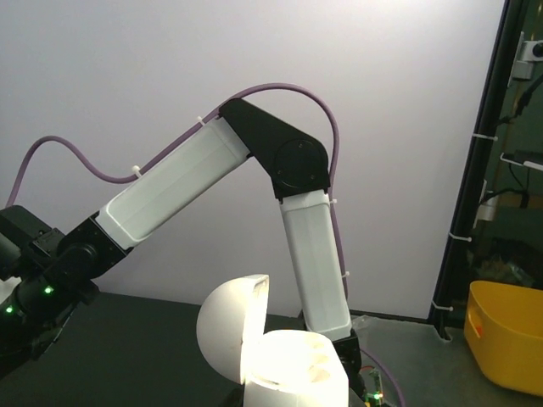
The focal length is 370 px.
**Question:** In this picture, how far from the camera is pixel (x=320, y=153)?
**Answer:** about 374 mm

**Question:** In this picture, how far from the camera is pixel (x=344, y=365)?
**Answer:** about 448 mm

**Question:** In this picture, how far from the camera is pixel (x=143, y=127)?
**Answer:** about 756 mm

**Question:** In this picture, how far from the camera is pixel (x=529, y=41)?
**Answer:** about 631 mm

**Question:** In this picture, how far from the camera is pixel (x=226, y=65)?
**Answer:** about 716 mm

**Question:** In this picture, how far from the camera is pixel (x=254, y=255)?
**Answer:** about 801 mm

